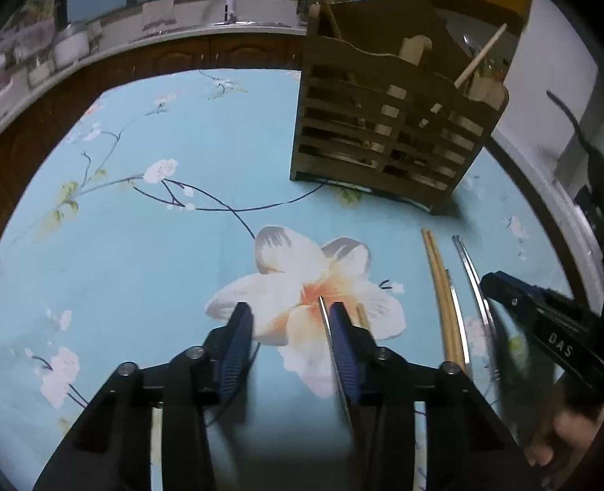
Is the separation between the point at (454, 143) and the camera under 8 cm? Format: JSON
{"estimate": false}

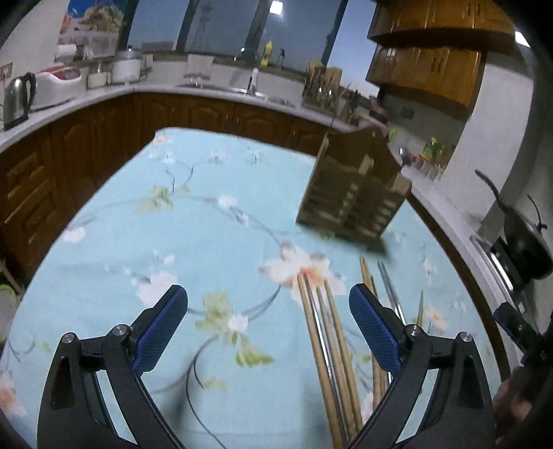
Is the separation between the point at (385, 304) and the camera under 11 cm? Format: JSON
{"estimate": false}

